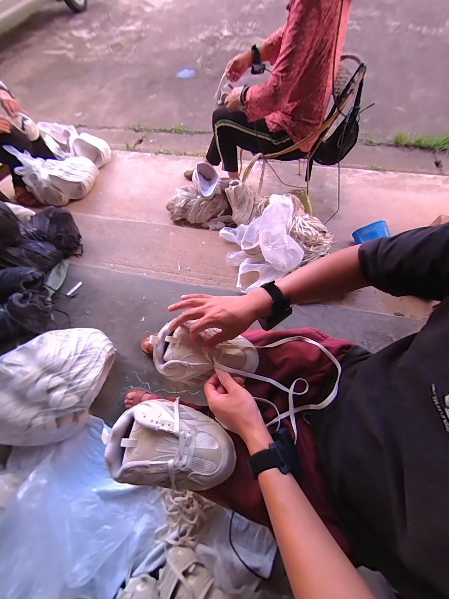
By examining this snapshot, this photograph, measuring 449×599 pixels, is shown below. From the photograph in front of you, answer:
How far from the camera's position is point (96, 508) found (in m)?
0.636

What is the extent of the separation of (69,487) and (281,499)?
0.858 metres

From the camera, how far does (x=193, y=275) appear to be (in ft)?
3.593

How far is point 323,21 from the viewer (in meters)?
0.571

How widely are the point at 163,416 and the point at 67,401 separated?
1.819 feet

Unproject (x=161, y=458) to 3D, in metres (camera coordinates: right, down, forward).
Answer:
(-0.104, 0.261, 0.342)

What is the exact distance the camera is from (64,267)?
1119mm

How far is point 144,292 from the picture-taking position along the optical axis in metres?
1.054

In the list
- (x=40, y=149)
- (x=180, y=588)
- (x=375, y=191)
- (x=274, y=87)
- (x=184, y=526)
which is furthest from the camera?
(x=40, y=149)

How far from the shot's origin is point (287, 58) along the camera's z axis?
25.14 inches

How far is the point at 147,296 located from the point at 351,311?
3.125 ft

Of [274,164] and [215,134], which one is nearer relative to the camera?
[215,134]

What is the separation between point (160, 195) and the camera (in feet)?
4.710

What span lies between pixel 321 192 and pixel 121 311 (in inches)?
53.06

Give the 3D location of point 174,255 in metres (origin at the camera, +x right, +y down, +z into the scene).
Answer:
(-0.279, -0.247, 1.163)

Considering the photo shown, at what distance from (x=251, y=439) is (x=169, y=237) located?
3.696ft

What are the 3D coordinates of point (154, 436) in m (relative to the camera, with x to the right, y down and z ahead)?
(-0.118, 0.230, 0.351)

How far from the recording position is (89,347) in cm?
81.0

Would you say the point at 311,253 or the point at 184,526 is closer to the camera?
the point at 184,526

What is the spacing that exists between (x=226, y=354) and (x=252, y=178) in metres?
1.408

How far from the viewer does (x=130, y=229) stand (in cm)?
124.9

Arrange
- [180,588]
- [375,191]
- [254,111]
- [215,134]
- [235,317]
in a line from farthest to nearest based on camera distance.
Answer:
[375,191] > [215,134] > [254,111] > [180,588] > [235,317]

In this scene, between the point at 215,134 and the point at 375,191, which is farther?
the point at 375,191
